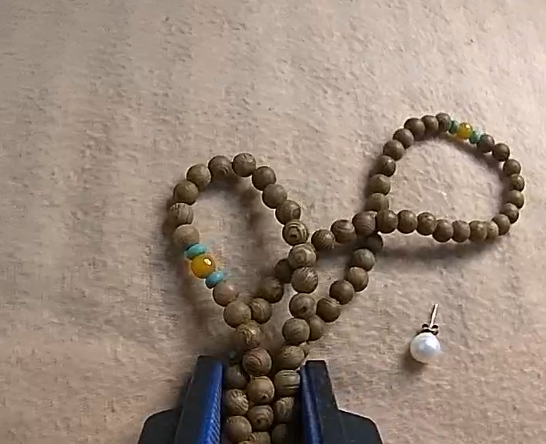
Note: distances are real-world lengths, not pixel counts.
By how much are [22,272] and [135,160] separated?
4.4cm

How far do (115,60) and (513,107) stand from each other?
0.150 metres

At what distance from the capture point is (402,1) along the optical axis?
0.619 ft

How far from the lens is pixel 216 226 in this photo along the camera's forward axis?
0.132 m

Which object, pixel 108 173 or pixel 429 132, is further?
pixel 429 132

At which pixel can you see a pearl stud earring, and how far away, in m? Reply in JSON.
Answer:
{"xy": [424, 345], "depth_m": 0.128}

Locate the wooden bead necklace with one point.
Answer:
(304,289)

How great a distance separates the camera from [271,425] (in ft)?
0.361

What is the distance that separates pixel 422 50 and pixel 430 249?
8.3 cm

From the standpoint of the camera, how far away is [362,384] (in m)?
0.123

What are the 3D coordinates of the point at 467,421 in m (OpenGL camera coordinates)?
(0.056, -0.056, -0.125)

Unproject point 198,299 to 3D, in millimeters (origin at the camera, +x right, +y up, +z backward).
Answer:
(-19, -20, -123)

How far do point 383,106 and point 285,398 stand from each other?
101mm

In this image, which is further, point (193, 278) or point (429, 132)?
point (429, 132)

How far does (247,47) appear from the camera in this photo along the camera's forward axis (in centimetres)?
15.9

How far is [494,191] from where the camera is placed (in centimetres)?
15.8

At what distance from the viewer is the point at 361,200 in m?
0.145

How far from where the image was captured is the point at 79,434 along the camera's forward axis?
0.104m
